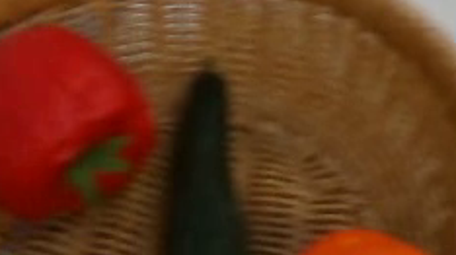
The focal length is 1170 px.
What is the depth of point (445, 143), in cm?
47.9
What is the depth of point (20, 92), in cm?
44.7
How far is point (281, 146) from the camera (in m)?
0.519
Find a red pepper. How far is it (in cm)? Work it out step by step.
Position in the image: (47, 119)
Endpoints: (5, 38), (88, 204)
Size in the image = sqrt((88 - 5)**2 + (204 - 38)**2) = 186 px
True size ~ 7.3 cm
Distance from the camera = focal length * true size / size in the image = 1170 * 7.3 / 186 = 45.9 cm
